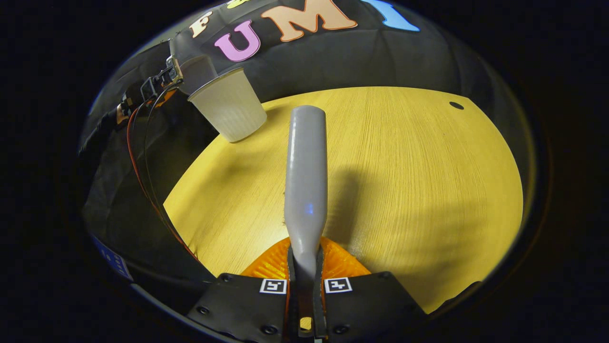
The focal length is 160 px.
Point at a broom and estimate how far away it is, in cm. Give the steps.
Position in the image: (305, 181)
Edges: (285, 192), (327, 194)
Apparent size = √((327 − 285)² + (194 − 192)²) = 42 px
Actual size ≈ 2.9 cm
Distance from the camera = focal length × actual size / apparent size = 160 × 2.9 / 42 = 11.0 cm
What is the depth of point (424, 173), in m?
0.157
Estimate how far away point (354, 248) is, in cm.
14.5
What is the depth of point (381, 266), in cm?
12.2
